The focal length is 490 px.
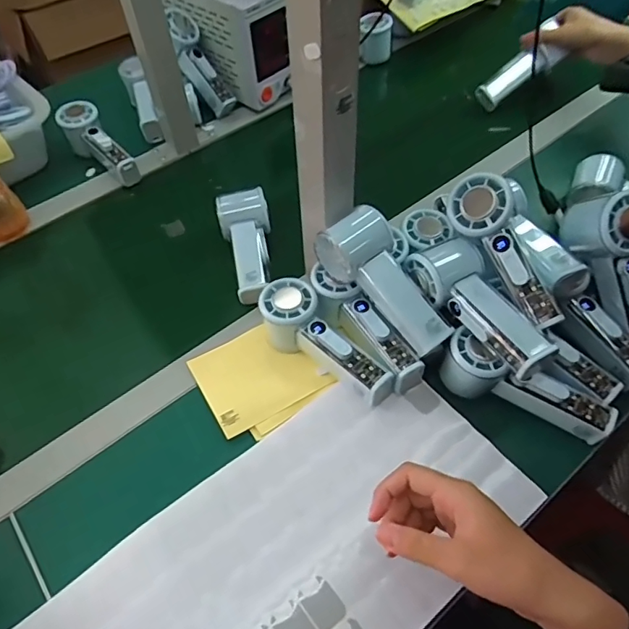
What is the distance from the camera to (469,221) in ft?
1.496

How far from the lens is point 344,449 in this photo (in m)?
0.438

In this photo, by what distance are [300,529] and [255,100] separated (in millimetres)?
623

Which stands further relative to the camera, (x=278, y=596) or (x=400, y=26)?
(x=400, y=26)

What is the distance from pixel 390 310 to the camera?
1.516ft

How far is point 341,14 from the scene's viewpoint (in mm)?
343

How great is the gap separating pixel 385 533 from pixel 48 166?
69.8cm

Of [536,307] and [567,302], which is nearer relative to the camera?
[536,307]

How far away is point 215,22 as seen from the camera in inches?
28.09

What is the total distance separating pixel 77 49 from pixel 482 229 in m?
2.106

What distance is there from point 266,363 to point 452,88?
561 mm

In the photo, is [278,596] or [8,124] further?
[8,124]

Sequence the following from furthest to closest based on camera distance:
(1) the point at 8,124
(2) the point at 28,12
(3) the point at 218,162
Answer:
1. (2) the point at 28,12
2. (3) the point at 218,162
3. (1) the point at 8,124

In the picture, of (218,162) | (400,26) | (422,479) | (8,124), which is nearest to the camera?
(422,479)

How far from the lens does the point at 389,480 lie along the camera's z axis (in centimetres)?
34.9

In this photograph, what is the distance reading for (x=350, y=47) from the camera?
0.367m

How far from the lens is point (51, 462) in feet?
1.542

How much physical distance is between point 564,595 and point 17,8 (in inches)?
95.63

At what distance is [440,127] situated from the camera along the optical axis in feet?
2.758

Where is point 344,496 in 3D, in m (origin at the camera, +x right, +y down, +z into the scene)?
(0.026, 0.158, 0.417)

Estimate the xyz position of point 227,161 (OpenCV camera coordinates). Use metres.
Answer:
(-0.167, -0.291, 0.941)

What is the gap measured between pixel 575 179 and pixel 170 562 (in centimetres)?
61.8

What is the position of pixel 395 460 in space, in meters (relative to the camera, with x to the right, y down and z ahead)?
(0.074, 0.134, 0.443)
